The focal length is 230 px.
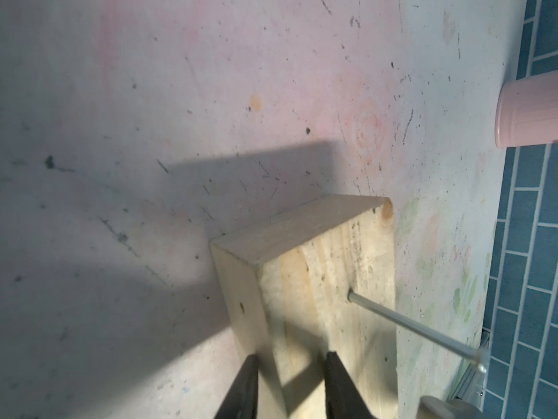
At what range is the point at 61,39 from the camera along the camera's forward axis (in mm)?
70

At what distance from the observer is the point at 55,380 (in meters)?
0.073

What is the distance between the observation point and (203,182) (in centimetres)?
9.5

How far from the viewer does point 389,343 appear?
0.391 feet

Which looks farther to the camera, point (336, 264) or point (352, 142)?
point (352, 142)

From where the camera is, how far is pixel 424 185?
219mm

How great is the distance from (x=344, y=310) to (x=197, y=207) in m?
0.070

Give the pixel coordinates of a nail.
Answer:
[414, 326]

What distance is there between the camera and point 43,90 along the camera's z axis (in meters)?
0.069

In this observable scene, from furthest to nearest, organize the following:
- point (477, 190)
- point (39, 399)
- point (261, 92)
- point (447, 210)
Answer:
point (477, 190) > point (447, 210) > point (261, 92) > point (39, 399)

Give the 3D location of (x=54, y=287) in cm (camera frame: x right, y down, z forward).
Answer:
(-6.7, 2.2, 7.2)

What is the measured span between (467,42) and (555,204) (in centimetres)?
40.1

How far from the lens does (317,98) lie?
0.127 m

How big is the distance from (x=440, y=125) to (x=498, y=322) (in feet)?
1.840

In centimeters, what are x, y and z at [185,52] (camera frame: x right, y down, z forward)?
(-3.3, -5.1, 8.8)

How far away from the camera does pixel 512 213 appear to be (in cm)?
46.9

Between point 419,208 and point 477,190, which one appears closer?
point 419,208

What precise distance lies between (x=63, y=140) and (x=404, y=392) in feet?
1.115
